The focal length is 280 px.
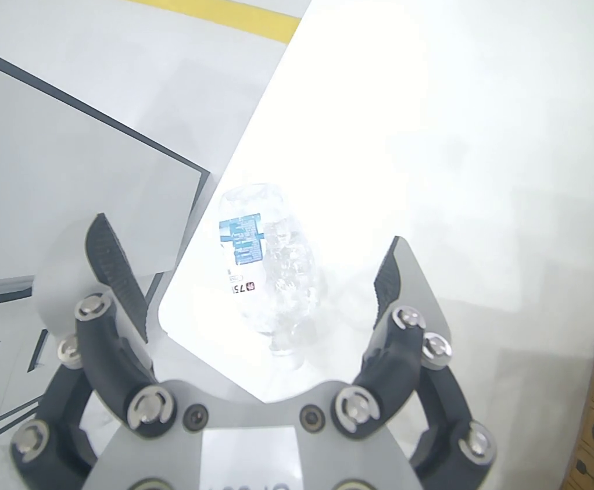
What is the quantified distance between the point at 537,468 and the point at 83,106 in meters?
0.78

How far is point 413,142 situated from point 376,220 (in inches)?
3.45

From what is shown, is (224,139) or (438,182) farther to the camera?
(224,139)

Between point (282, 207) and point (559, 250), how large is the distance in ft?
0.88

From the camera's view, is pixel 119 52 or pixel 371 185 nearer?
pixel 371 185

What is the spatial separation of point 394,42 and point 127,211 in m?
0.62

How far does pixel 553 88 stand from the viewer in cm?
27.4

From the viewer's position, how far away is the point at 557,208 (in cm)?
27.9

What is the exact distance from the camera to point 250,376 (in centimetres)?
31.3

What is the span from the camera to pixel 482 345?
28.9cm

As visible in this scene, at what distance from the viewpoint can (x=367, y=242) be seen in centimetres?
30.1

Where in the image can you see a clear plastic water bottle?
(268, 276)

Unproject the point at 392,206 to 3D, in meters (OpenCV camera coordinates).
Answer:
(0.098, -0.040, 0.297)

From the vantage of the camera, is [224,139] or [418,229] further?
[224,139]

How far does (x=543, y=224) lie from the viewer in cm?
28.1

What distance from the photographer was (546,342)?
0.926 ft

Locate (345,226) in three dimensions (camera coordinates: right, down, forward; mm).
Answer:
(51, -20, 303)

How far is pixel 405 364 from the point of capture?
82 mm
